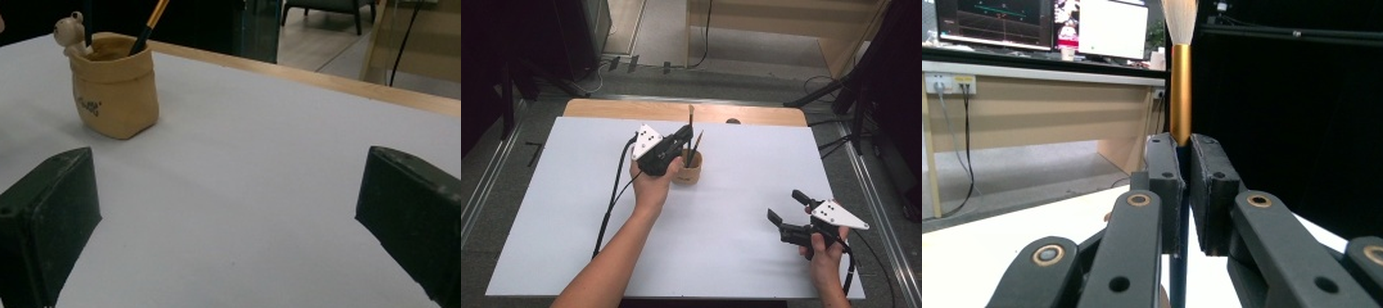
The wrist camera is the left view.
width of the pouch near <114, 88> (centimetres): 7.7
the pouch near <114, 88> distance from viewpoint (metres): 0.272
